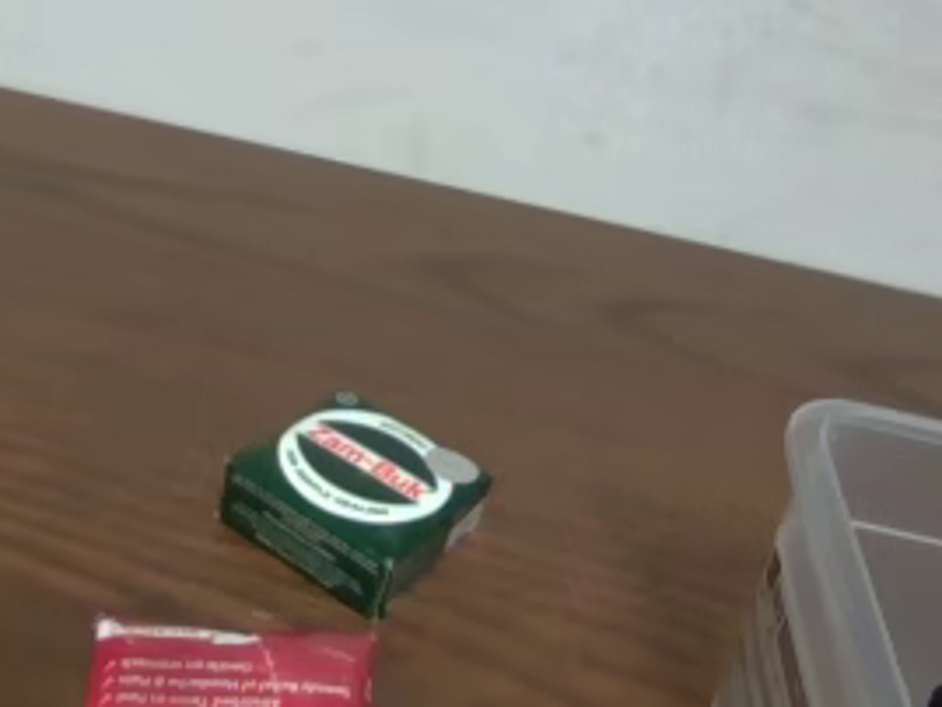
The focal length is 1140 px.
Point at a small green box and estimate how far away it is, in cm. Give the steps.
Position in the image: (355, 498)
Endpoints: (271, 442), (438, 551)
Apparent span = sqrt((438 - 271)^2 + (551 - 442)^2) = 199 px
True span: about 6.1 cm
Depth = focal length * true span / apparent span = 1140 * 6.1 / 199 = 34.9 cm
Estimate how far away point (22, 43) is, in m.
0.62
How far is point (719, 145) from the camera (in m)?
0.58
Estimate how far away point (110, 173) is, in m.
0.57
